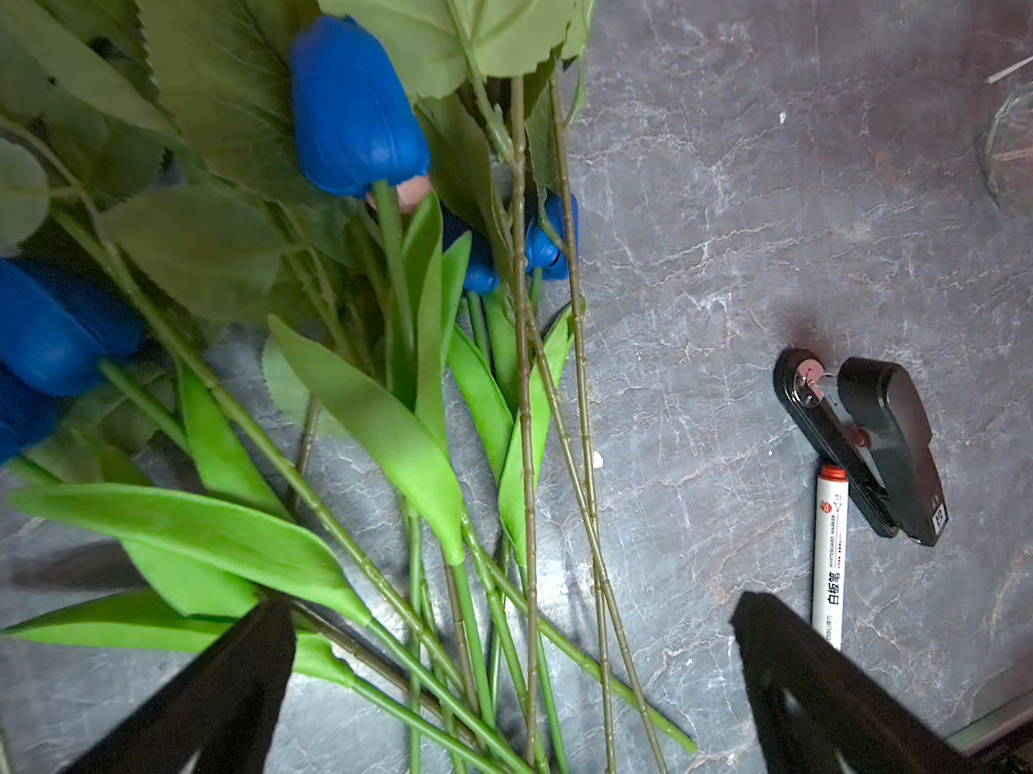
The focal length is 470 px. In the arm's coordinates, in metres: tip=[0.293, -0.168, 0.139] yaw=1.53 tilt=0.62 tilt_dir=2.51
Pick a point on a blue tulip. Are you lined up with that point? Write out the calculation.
Blue tulip: at (57, 322)
Going straight down, the gripper lands at: (436, 515)
Gap right in the picture ~ -0.111 m
Gap up in the picture ~ 0.063 m
Picture right, in the arm's axes = (cos(yaw), sin(yaw)) = (cos(1.53), sin(1.53)) = (0.041, 0.999)
Picture up, in the arm's axes = (-sin(yaw), cos(yaw)) = (-0.999, 0.041)
Move = gap right * picture right + gap up * picture up = -0.111 * (0.041, 0.999) + 0.063 * (-0.999, 0.041) = (-0.067, -0.108) m
Goal = tip + move = (0.293, -0.168) + (-0.067, -0.108) = (0.226, -0.276) m
Length of the move = sqrt((-0.067)**2 + (-0.108)**2) = 0.127 m
Lined up (within 0.02 m)? 0.127 >= 0.02, so no
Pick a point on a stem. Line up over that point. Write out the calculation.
Stem: at (113, 371)
Going straight down, the gripper lands at: (436, 515)
Gap right in the picture ~ -0.102 m
Gap up in the picture ~ 0.050 m
Picture right, in the arm's axes = (cos(yaw), sin(yaw)) = (cos(1.53), sin(1.53)) = (0.041, 0.999)
Picture up, in the arm's axes = (-sin(yaw), cos(yaw)) = (-0.999, 0.041)
Move = gap right * picture right + gap up * picture up = -0.102 * (0.041, 0.999) + 0.050 * (-0.999, 0.041) = (-0.054, -0.100) m
Goal = tip + move = (0.293, -0.168) + (-0.054, -0.100) = (0.239, -0.268) m
Length of the move = sqrt((-0.054)**2 + (-0.100)**2) = 0.114 m
Lined up to begin with (within 0.02 m)? 0.114 >= 0.02, so no
